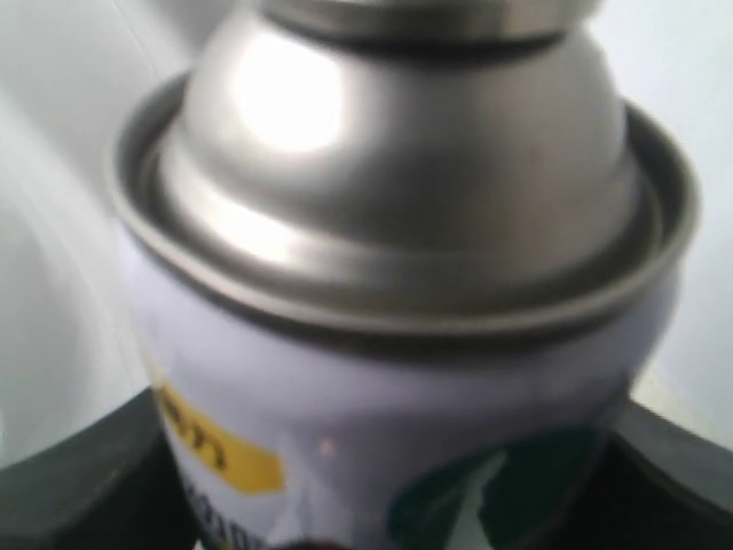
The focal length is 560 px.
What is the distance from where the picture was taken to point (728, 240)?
15.9cm

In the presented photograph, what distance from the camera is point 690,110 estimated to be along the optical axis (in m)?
0.165

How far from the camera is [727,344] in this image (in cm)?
16.2
